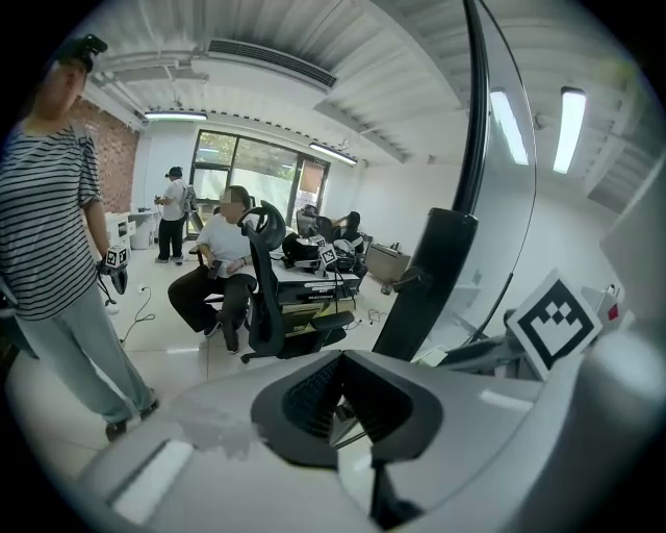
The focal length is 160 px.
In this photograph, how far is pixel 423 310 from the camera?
0.117m

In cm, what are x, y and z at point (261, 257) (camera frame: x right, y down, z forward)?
(-26.8, -3.5, 54.4)

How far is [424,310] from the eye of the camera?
116 mm

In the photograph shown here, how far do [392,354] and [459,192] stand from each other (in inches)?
6.23

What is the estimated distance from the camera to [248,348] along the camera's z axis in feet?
3.664

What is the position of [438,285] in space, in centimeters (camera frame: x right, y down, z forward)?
(7.9, 1.4, 10.7)

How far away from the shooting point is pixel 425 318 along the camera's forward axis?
0.382 feet

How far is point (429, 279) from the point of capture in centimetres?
10.8

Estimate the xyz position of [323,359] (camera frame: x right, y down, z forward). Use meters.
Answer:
(-0.007, 0.055, 0.086)

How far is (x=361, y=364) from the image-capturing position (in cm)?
7.9

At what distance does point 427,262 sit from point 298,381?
11.5cm

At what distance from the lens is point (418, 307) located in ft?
0.389

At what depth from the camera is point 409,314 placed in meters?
0.124

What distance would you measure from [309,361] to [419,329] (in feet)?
0.315

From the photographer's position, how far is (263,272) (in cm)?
55.8
